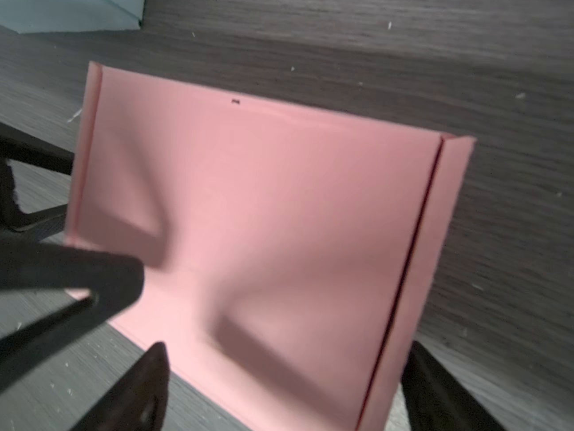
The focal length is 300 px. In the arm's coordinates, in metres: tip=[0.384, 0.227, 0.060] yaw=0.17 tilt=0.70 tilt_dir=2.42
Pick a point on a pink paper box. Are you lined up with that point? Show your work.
Pink paper box: pixel (279, 209)
Going straight down, the gripper lands at: (282, 356)
Error right in the picture ~ 0.000 m
Error up in the picture ~ 0.044 m
Picture right, in the arm's axes = (cos(yaw), sin(yaw)) = (cos(0.17), sin(0.17)) = (0.986, 0.169)
Picture up, in the arm's axes = (-sin(yaw), cos(yaw)) = (-0.169, 0.986)
Move = error right * picture right + error up * picture up = 0.000 * (0.986, 0.169) + 0.044 * (-0.169, 0.986) = (-0.007, 0.043) m
Goal = tip + move = (0.384, 0.227) + (-0.007, 0.043) = (0.377, 0.270) m
Distance to move = sqrt((-0.007)**2 + 0.043**2) = 0.044 m
Lined up (within 0.02 m)? 0.044 >= 0.02, so no
